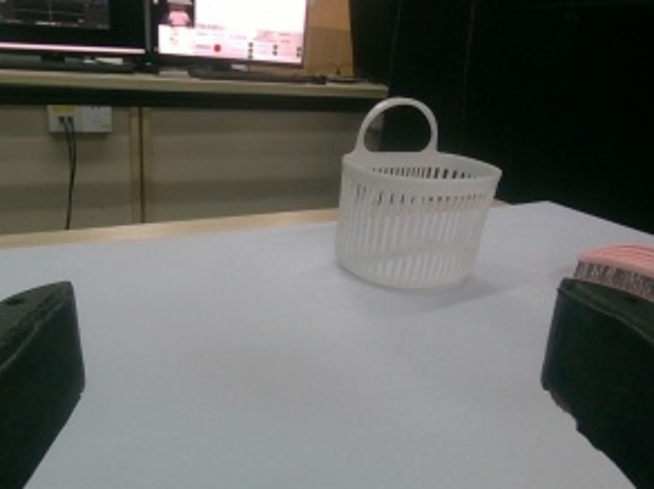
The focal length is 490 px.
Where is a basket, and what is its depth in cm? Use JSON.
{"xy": [416, 195], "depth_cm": 36.0}
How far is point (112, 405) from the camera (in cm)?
25.4
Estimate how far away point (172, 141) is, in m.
1.54
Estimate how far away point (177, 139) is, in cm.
154.6
